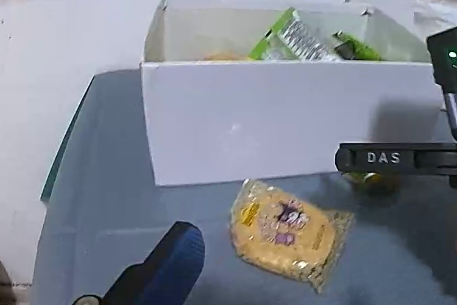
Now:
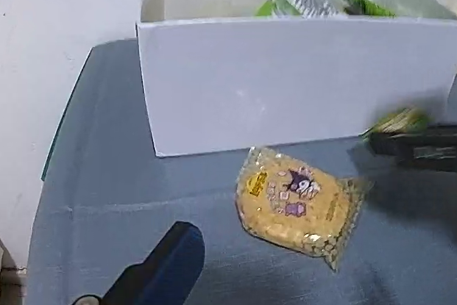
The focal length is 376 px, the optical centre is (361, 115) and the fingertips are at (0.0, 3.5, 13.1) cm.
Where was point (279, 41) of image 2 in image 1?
[272, 82]
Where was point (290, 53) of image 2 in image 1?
[282, 94]
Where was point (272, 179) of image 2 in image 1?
[264, 210]
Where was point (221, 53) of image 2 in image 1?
[219, 93]
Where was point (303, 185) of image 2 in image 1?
[293, 217]
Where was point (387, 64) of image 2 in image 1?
[374, 104]
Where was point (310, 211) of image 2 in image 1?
[298, 241]
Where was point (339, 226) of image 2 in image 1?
[324, 255]
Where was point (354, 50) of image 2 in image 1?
[343, 91]
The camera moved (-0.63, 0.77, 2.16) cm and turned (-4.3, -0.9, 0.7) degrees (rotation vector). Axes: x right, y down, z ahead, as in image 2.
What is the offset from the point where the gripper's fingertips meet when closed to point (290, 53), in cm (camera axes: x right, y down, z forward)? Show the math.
In image 1: (282, 94)
Lens distortion: too large to triangulate
Estimated depth ~ 27.5 cm
Right of the camera ~ -5.3 cm
Down from the camera ~ -4.7 cm
From the fingertips = (right, down, depth) - fingertips = (-5.3, -4.7, 27.5) - (0.0, 3.5, 13.1) = (-5.3, -8.2, 14.4) cm
Would closing now pinch that exact spot? no
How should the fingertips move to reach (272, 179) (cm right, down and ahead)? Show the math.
In image 1: (264, 210)
Lens distortion: small
Corrected for the turn = (264, 210) rotated by (4.3, 0.9, -0.7) degrees = (273, 181)
Parallax in y = 181 - 179 = 2 px, too small to triangulate
Estimated depth ~ 26.5 cm
Right of the camera ~ -6.4 cm
Down from the camera ~ 4.6 cm
From the fingertips = (right, down, depth) - fingertips = (-6.4, 4.6, 26.5) - (0.0, 3.5, 13.1) = (-6.4, 1.1, 13.4) cm
Would closing now pinch that exact spot? no
